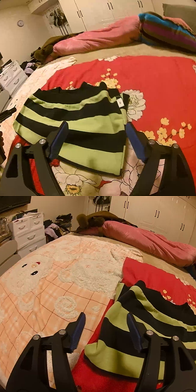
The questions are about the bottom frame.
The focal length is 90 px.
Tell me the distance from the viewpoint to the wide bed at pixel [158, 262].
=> about 50.4 cm
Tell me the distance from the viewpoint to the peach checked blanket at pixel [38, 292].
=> about 24.7 cm
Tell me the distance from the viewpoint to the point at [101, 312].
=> about 22.5 cm
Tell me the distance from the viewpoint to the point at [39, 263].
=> about 35.6 cm
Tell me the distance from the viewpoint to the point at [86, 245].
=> about 51.5 cm
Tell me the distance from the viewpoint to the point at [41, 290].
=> about 25.4 cm
